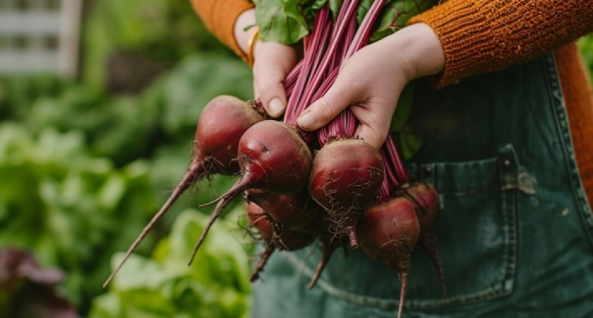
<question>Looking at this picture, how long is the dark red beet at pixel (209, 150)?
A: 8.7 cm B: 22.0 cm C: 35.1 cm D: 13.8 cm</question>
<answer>B</answer>
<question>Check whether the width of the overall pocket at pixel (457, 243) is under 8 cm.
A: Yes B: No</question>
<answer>B</answer>
